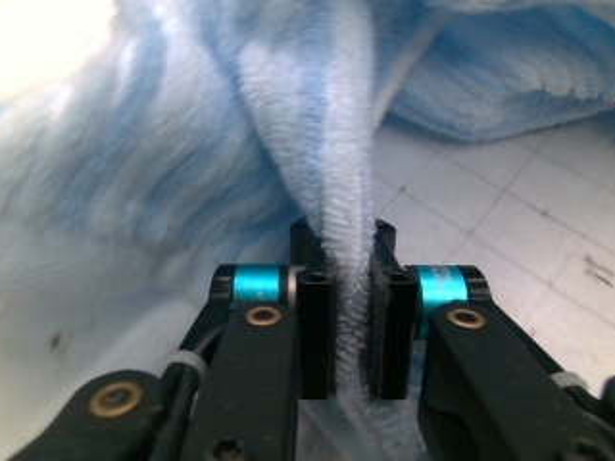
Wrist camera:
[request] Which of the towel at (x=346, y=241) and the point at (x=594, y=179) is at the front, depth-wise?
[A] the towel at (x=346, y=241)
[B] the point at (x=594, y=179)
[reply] A
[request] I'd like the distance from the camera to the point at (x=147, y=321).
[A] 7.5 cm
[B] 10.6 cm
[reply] B
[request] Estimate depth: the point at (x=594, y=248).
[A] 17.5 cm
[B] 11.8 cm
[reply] B
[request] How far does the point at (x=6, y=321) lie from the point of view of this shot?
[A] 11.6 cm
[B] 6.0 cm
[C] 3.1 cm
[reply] A
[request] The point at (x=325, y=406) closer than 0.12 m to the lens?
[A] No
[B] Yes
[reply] B
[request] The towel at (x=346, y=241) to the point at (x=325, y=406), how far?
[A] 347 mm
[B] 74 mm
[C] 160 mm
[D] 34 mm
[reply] D
